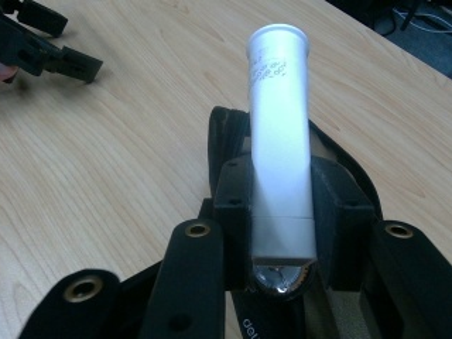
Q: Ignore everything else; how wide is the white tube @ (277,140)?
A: It's about 0.7 inches across.
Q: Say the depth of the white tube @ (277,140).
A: The depth is 4.0 inches.
